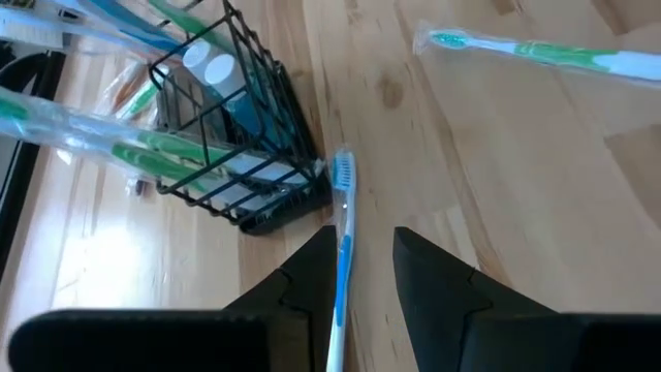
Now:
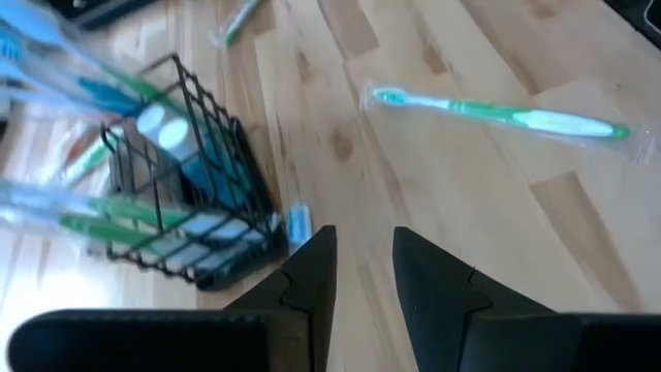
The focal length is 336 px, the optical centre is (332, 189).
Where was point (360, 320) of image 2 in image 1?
hidden
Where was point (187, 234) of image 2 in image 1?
[230, 173]
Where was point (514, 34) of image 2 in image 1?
out of view
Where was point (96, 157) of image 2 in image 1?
[143, 101]
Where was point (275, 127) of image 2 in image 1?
[320, 73]
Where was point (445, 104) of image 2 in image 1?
[511, 47]
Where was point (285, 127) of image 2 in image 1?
[331, 72]
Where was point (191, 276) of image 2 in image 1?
[234, 216]
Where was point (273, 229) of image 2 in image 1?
[317, 175]
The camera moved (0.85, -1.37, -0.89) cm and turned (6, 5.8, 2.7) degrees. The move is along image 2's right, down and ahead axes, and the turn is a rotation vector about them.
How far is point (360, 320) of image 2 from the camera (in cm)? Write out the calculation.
Match in image 1: hidden, so can't triangulate
Estimated depth ~ 23.1 cm
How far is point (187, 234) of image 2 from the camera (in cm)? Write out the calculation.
Match in image 1: (230, 173)
Lens distortion: small
With the camera's turn undone = (230, 173) rotated by (-6, -5.8, -2.7) degrees = (192, 214)
Parallax in y = 214 - 234 = -20 px
Pixels from centre = 214 - 189 = 25 px
Depth = (focal length * move down - pixels from centre * move ahead) / parallax = (336 * (-1.37) - 25 * (-0.89)) / (-20) = (-460.32 - (-22.25)) / (-20) = -438.07 / (-20) = 21.9 cm
